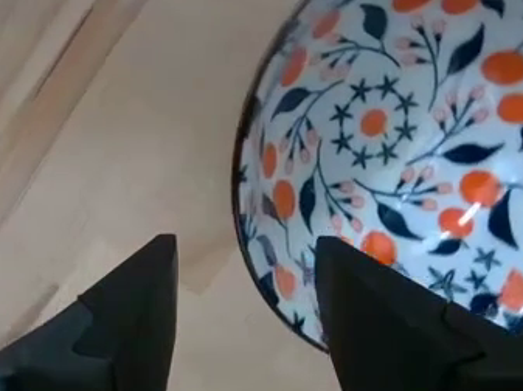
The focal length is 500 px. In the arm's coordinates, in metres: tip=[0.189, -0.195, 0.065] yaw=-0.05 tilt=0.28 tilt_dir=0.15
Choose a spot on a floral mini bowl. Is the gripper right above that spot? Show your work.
Floral mini bowl: at (453, 124)
Where the gripper would land: (238, 242)
Gap right in the image ≈ 0.080 m
Gap up in the image ≈ 0.019 m
Image right, in the arm's axes = (cos(yaw), sin(yaw)) = (cos(-0.05), sin(-0.05)) = (0.999, -0.050)
Image up, in the arm's axes = (-sin(yaw), cos(yaw)) = (0.050, 0.999)
Move = gap right × image right + gap up × image up = 0.080 × (0.999, -0.050) + 0.019 × (0.050, 0.999) = (0.081, 0.015) m
Target = tip + move = (0.189, -0.195) + (0.081, 0.015) = (0.270, -0.180) m
Length of the move = √(0.081² + 0.015²) = 0.082 m
Lined up (within 0.02 m)? 0.082 ≥ 0.02, so no
